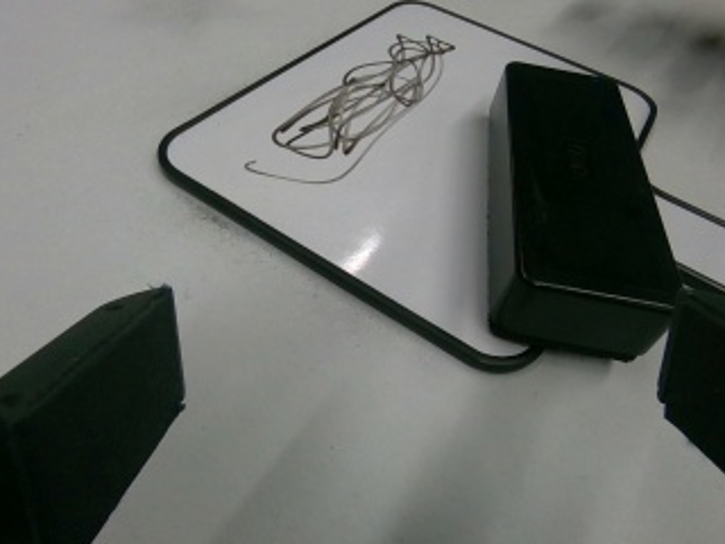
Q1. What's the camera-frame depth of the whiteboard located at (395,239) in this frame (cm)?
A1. Around 17.7 centimeters.

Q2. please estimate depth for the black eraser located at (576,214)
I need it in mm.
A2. Around 149 millimeters.

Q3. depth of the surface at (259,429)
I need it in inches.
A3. Around 5.3 inches.

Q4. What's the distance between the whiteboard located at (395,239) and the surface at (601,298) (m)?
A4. Around 0.072 meters.

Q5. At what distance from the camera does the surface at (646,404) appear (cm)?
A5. Around 14.9 centimeters.

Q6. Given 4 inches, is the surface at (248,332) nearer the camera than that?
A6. No.

